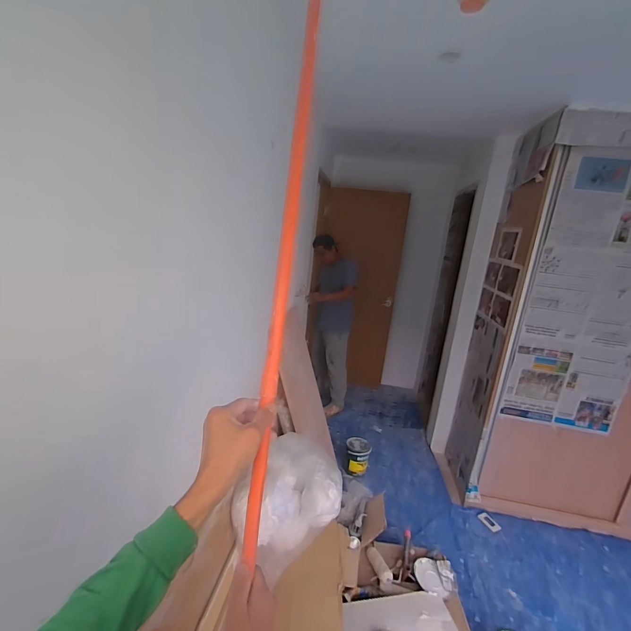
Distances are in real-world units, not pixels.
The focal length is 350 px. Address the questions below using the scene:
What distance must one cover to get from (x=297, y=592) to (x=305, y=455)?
1.411ft

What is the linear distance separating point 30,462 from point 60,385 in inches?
5.08

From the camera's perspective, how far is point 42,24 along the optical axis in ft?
1.687

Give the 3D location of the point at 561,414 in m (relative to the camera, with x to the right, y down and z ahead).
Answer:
(1.547, 0.626, 2.173)

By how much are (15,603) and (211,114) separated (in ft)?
3.217

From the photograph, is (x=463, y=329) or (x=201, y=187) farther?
(x=463, y=329)

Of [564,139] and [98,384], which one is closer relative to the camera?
[98,384]

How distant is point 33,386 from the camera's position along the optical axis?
0.574m

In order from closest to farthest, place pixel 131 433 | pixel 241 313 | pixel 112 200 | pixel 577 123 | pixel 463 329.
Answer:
1. pixel 112 200
2. pixel 131 433
3. pixel 241 313
4. pixel 577 123
5. pixel 463 329

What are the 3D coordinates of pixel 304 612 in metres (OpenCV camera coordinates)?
(-0.034, 0.954, 1.108)

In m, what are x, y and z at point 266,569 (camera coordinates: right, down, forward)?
(-0.161, 0.826, 1.123)

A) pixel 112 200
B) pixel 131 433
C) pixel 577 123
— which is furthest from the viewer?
pixel 577 123

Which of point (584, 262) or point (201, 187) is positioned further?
point (584, 262)

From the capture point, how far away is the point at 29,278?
0.550 meters

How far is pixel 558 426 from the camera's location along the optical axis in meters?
2.192

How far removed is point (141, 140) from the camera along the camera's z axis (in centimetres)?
69.8

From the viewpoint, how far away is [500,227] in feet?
7.948

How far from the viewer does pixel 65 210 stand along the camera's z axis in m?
0.594

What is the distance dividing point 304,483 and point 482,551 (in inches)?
55.61

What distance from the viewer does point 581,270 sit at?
1.963m

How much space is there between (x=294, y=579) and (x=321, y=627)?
157 millimetres

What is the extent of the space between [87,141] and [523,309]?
2.181m

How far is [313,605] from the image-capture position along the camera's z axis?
113.1 centimetres
